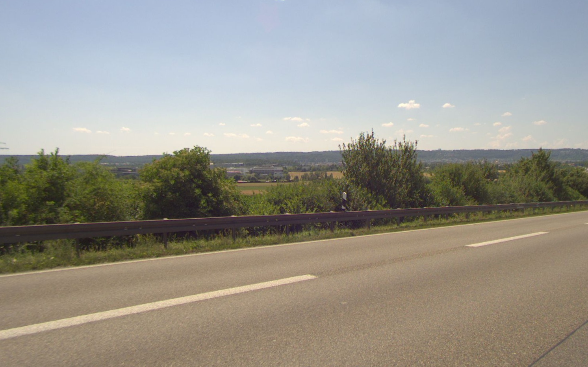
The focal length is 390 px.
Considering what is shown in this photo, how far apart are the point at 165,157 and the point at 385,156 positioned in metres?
14.5

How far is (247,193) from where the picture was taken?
17.1 meters

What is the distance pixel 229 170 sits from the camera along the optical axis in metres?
14.7

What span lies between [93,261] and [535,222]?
18157mm

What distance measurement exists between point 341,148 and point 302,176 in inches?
204

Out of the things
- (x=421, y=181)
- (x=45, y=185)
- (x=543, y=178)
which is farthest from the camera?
(x=543, y=178)

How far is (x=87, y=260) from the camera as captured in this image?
26.1 feet

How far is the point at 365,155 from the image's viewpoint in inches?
866

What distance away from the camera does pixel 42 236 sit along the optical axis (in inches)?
310

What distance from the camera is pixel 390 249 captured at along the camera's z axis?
384 inches

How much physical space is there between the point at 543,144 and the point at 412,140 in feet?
89.7

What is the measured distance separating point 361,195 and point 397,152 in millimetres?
5330

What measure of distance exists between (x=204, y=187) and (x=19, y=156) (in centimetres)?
556

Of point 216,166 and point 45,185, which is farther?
point 216,166

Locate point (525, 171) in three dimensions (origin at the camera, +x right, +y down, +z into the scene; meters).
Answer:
(24.36, -1.23, 40.73)

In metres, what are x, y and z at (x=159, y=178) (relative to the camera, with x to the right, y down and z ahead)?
(-4.33, -0.14, 12.63)

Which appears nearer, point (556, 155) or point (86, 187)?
point (86, 187)

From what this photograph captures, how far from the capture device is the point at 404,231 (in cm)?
1402

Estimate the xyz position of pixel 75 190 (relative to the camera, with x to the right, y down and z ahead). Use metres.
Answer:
(-6.74, 0.20, 12.15)

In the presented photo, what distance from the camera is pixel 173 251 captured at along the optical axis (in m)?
9.16

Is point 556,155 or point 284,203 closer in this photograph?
point 284,203

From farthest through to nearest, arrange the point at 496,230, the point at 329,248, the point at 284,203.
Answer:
1. the point at 284,203
2. the point at 496,230
3. the point at 329,248

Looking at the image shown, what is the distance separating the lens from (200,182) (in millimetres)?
13115
